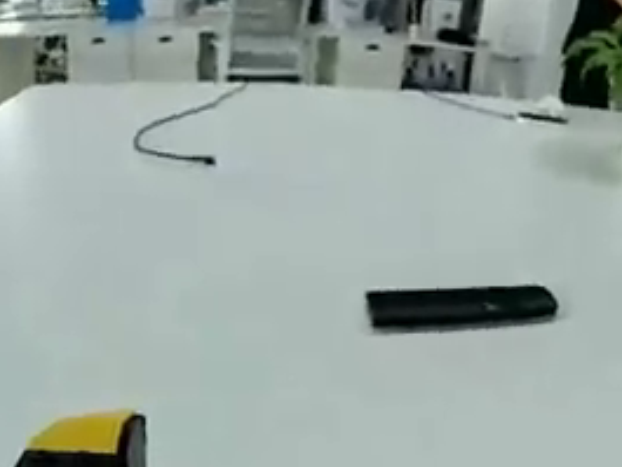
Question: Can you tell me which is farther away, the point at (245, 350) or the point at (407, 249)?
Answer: The point at (407, 249).

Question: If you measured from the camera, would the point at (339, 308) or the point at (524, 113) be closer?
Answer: The point at (339, 308).

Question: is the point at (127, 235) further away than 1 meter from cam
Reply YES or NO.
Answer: NO.

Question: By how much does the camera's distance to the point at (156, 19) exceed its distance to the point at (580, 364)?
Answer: Roughly 2.658 meters.

